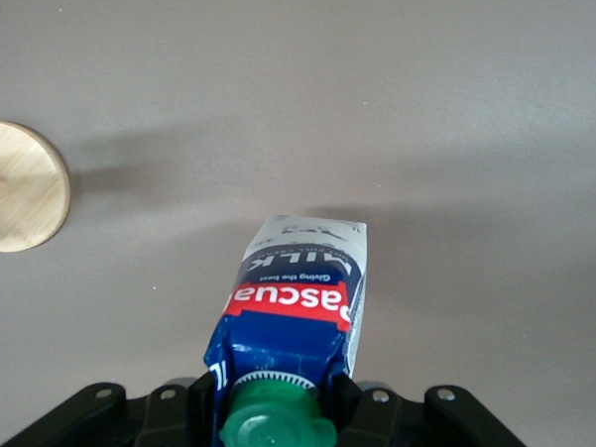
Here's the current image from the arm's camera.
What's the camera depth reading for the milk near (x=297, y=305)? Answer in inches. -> 5.4
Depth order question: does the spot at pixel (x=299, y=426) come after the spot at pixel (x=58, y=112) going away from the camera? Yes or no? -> No.
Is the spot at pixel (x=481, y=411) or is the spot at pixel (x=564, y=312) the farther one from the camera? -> spot at pixel (x=564, y=312)
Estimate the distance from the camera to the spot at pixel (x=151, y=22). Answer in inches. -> 14.0
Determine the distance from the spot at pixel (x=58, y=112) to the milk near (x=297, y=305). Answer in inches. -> 13.9
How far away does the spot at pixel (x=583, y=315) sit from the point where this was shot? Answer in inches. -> 15.2
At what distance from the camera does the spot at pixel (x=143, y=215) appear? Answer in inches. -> 15.0
